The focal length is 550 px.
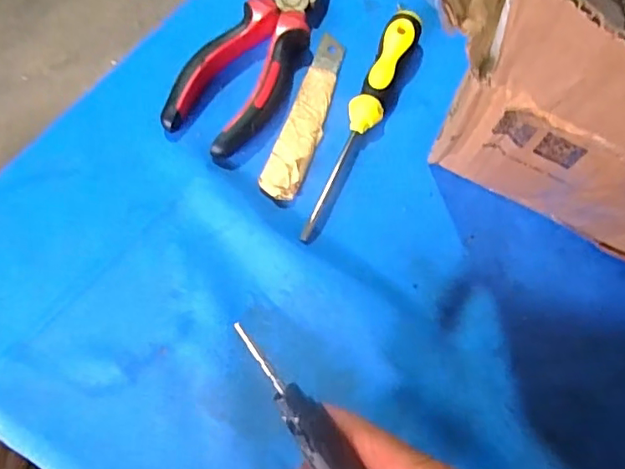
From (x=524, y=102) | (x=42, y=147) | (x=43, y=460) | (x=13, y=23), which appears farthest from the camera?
(x=13, y=23)

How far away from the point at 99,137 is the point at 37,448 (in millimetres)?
169

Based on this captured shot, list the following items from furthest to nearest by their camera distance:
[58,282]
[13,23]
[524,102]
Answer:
[13,23]
[58,282]
[524,102]

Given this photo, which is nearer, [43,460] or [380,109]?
[43,460]

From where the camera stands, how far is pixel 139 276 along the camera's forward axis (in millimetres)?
293

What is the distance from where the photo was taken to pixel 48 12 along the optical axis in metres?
1.130

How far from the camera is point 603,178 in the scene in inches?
9.61

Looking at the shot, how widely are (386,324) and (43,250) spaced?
186 millimetres

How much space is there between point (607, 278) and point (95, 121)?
30.5 centimetres

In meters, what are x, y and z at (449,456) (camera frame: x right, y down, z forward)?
(0.066, 0.107, 0.264)

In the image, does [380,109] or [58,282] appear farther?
[380,109]

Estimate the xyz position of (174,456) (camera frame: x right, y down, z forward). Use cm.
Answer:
(-6.6, 10.7, 26.4)

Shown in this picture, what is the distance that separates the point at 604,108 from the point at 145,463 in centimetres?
24.9

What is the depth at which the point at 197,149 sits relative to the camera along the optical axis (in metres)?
0.318

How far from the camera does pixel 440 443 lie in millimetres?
266

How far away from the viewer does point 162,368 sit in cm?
27.9

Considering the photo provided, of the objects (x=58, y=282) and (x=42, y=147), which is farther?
(x=42, y=147)

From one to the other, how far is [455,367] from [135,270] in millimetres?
175

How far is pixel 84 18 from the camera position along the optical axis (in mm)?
1129

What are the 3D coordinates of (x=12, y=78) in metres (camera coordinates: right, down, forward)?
(-0.585, -0.305, 1.076)

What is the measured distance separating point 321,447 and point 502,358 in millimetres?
120

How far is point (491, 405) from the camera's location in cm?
27.4

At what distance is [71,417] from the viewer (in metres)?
0.268
